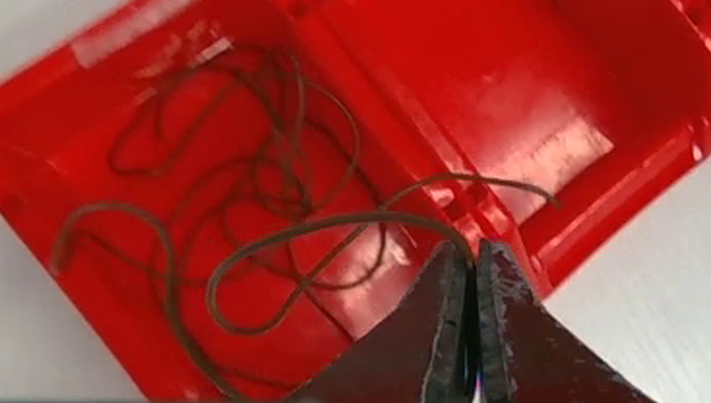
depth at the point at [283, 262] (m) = 0.36
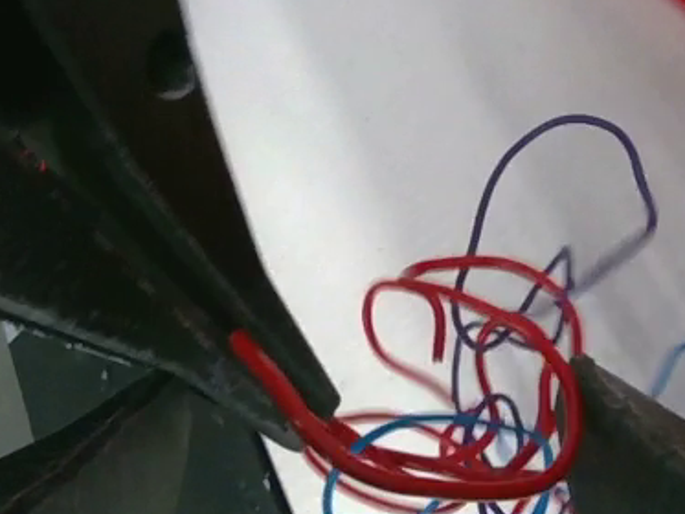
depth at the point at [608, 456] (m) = 0.12
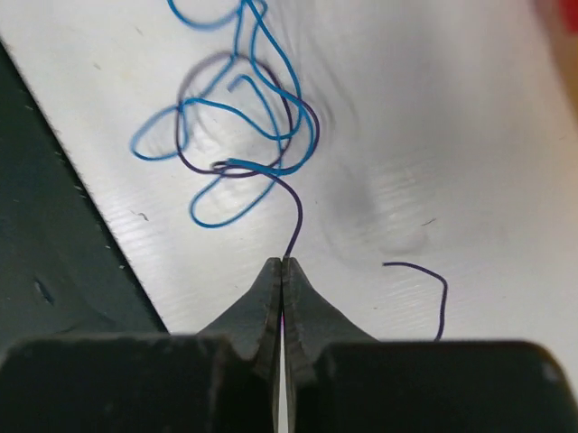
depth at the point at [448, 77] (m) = 0.17
